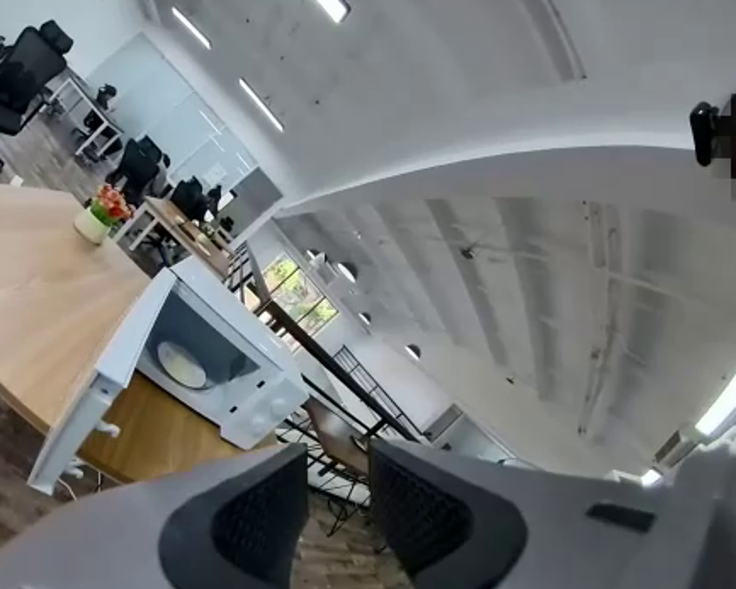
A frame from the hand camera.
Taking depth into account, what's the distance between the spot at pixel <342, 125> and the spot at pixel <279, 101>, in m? 1.61
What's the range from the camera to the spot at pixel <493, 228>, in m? 3.17
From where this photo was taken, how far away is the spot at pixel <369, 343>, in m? 6.86
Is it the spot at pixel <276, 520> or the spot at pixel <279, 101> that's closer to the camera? spot at pixel <276, 520>
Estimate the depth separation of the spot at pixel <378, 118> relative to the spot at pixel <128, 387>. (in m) 2.73
